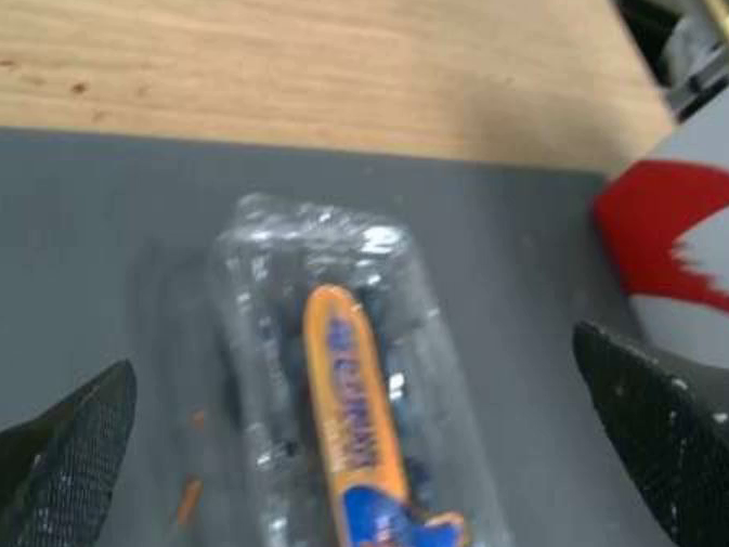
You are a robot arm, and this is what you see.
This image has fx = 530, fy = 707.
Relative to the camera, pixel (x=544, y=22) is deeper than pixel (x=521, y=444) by 29.6 centimeters.
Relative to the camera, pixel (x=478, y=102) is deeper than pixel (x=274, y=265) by 20.0 centimeters.
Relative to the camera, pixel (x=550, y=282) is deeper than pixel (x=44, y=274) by 19.4 centimeters.
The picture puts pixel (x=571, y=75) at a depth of 57.3 centimeters.
